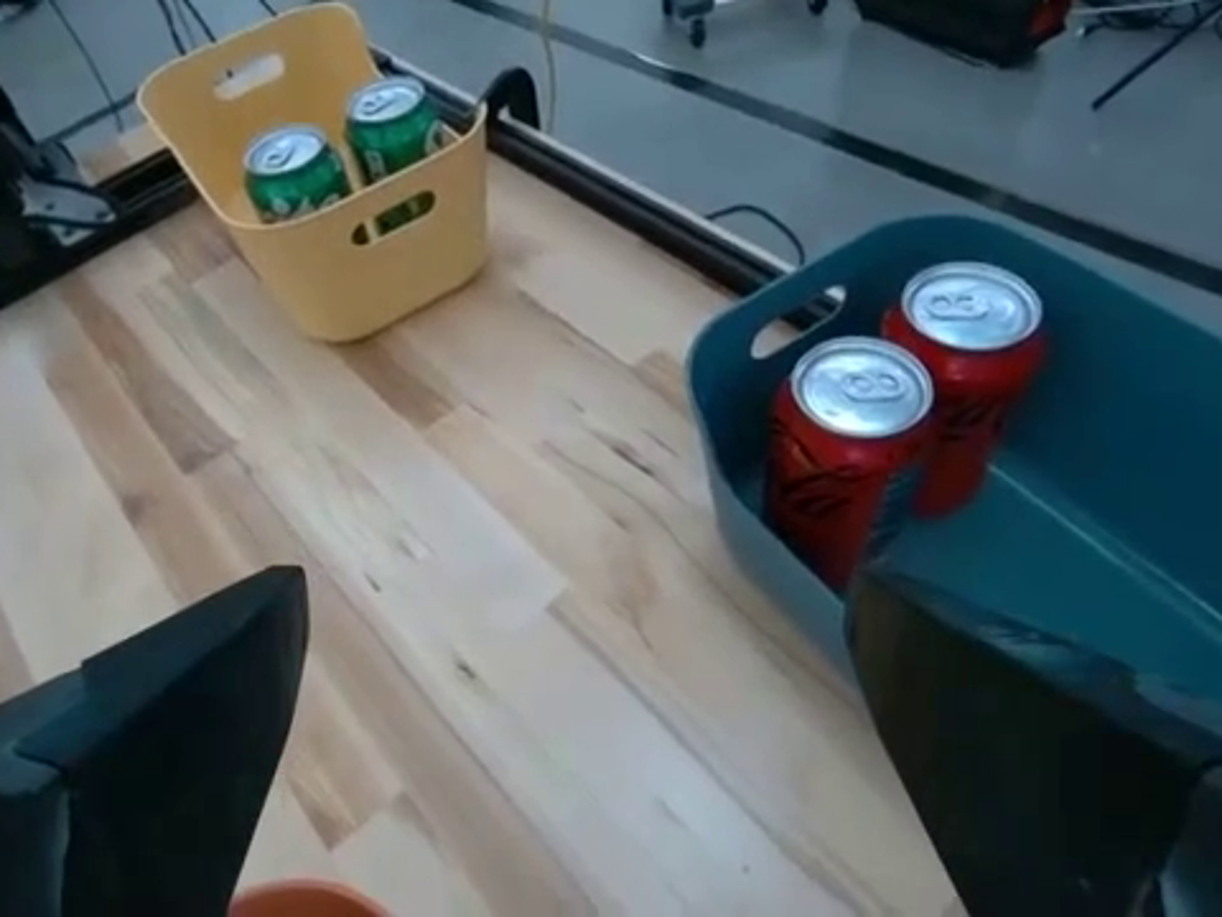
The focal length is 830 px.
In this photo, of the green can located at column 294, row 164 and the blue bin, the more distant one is the green can.
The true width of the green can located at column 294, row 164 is 5.9 cm.
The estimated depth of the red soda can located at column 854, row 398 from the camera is 34.2 cm.
